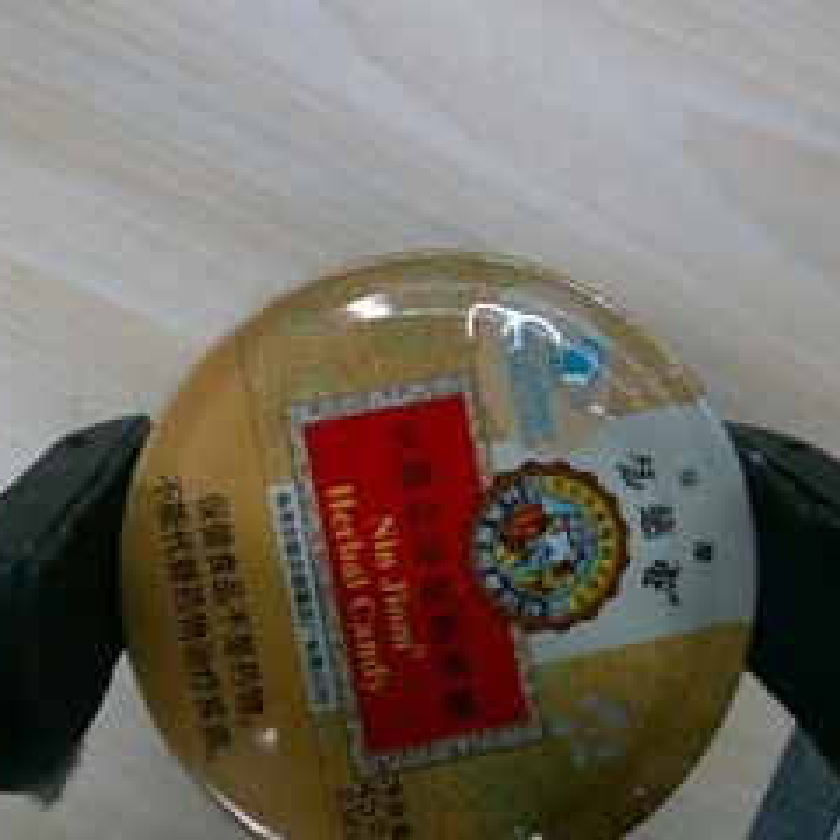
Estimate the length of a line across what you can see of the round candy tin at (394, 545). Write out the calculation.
Real size ≈ 6.0 cm
Edge pixels: (123, 549), (749, 540)
Size in pixels = √((749 - 123)² + (549 - 540)²) = 626 px
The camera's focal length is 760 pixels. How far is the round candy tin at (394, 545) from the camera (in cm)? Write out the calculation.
Depth = focal length × real size / size in pixels = 760 × 6.0 / 626 = 7.3 cm
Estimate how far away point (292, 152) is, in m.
0.122
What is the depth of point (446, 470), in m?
0.072
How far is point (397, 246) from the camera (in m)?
0.124
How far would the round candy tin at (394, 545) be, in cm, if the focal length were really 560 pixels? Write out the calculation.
Depth = focal length × real size / size in pixels = 560 × 6.0 / 626 = 5.4 cm
